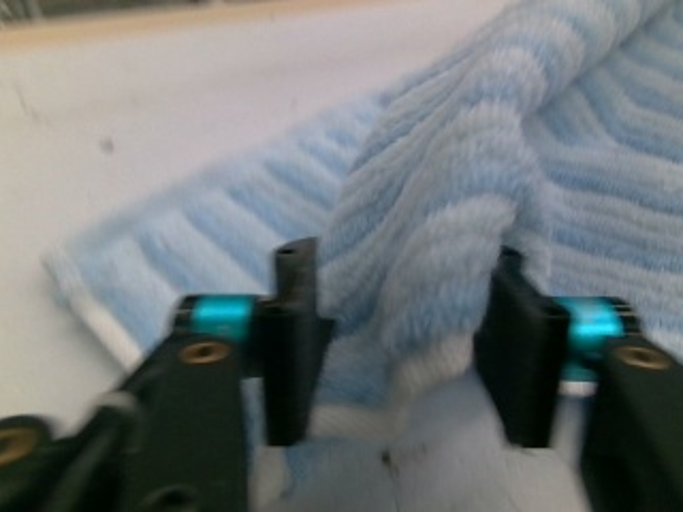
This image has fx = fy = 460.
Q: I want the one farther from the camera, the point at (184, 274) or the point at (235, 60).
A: point at (235, 60)
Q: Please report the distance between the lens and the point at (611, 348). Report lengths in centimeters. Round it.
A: 7
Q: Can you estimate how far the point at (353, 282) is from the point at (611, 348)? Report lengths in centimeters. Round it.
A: 5
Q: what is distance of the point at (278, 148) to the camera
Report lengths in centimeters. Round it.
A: 20
